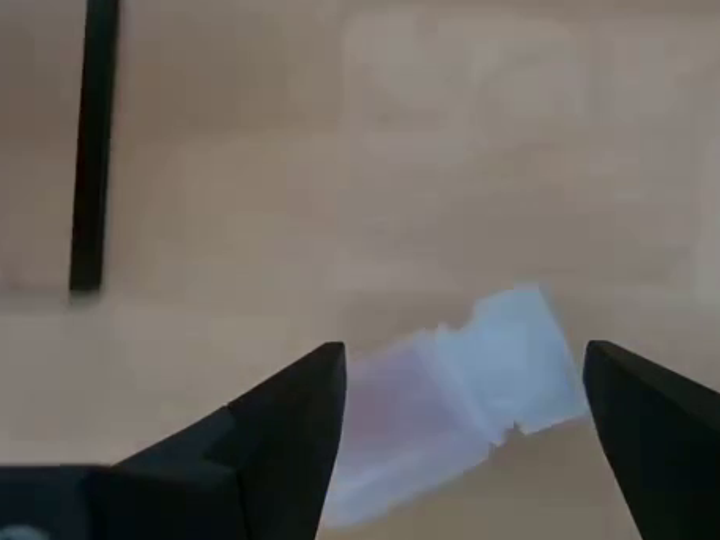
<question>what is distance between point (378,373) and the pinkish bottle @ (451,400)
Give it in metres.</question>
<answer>0.021 metres</answer>
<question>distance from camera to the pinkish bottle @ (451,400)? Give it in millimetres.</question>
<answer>132 millimetres</answer>
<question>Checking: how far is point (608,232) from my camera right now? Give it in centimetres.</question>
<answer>12.2 centimetres</answer>
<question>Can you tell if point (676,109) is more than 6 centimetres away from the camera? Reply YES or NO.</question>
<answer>YES</answer>
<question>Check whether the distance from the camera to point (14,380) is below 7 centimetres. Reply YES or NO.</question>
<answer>NO</answer>
